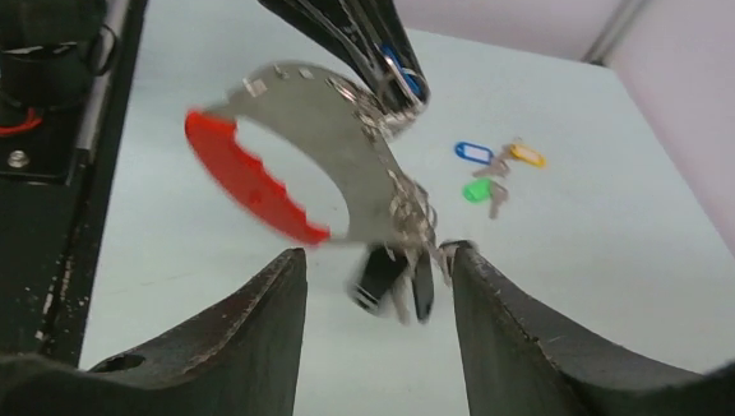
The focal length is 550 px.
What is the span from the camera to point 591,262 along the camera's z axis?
1.913 ft

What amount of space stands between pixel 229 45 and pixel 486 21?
17.11 inches

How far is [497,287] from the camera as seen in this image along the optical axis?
0.11 m

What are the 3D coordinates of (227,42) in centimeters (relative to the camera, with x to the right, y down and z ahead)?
(-16.1, -19.1, 63.4)

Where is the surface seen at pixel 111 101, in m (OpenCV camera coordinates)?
(-0.247, -0.103, 0.533)

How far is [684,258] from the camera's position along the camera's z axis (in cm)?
63.4

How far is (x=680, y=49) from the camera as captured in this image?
772mm

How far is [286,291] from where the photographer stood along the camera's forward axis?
0.377 ft

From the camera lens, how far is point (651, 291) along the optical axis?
22.92 inches

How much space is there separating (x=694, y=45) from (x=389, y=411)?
0.67 metres

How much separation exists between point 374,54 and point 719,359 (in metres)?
0.56

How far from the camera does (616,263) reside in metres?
0.59

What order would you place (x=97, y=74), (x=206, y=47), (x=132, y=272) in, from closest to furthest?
1. (x=132, y=272)
2. (x=97, y=74)
3. (x=206, y=47)

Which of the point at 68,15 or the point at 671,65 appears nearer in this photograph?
the point at 68,15

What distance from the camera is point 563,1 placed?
33.53 inches

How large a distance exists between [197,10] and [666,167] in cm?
65.2

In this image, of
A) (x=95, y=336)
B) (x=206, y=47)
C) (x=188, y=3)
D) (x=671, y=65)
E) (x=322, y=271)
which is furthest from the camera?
(x=671, y=65)

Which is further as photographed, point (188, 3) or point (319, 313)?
point (188, 3)

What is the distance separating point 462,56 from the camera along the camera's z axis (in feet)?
2.52

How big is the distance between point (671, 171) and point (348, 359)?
1.846ft

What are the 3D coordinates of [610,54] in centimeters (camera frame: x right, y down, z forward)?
(41.2, -26.0, 90.9)

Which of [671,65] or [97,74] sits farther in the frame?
[671,65]

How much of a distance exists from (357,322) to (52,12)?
332mm
